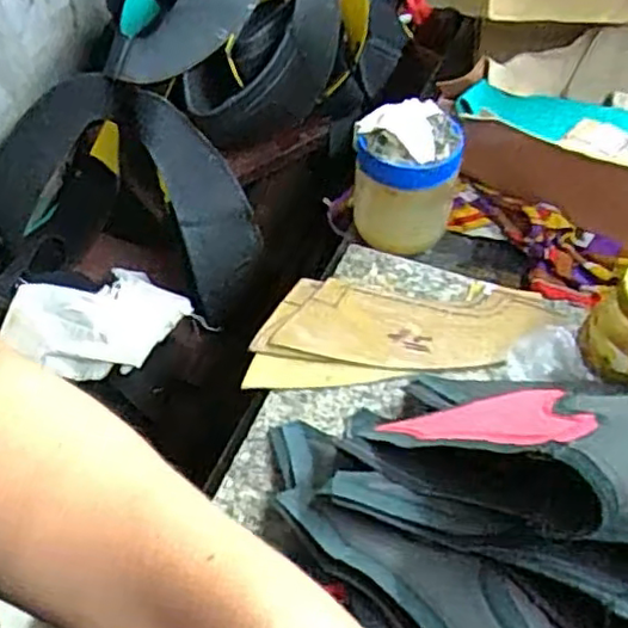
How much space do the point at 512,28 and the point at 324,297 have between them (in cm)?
29.5

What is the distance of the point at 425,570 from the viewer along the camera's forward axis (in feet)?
1.129

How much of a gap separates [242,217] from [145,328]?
6.29 inches

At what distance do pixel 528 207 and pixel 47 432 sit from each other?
0.398m

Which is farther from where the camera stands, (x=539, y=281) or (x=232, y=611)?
(x=539, y=281)

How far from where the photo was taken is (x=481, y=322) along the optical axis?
51.2cm

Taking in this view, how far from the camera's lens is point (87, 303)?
2.386ft

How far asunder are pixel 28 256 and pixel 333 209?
1.380 feet

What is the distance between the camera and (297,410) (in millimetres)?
478

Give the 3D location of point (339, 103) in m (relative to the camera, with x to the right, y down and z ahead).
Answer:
(0.032, -0.263, 0.929)

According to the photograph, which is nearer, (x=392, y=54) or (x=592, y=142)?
(x=592, y=142)

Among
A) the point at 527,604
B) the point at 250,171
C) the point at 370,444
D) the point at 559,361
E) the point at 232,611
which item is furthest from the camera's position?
the point at 250,171

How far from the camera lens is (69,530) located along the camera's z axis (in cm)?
26.3

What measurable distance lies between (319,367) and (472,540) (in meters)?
0.180

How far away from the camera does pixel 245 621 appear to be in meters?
0.221

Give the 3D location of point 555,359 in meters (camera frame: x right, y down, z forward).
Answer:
(0.146, 0.027, 0.457)

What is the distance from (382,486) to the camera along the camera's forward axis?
0.374 meters

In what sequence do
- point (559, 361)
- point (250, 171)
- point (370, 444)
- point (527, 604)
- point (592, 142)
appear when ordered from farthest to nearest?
point (250, 171) → point (592, 142) → point (559, 361) → point (370, 444) → point (527, 604)

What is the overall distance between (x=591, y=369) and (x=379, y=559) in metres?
0.179

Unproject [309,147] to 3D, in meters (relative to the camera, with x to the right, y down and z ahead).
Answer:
(-0.006, -0.205, 0.917)

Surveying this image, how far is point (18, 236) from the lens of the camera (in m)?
0.889

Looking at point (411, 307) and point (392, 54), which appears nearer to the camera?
point (411, 307)

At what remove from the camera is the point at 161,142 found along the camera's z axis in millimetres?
787
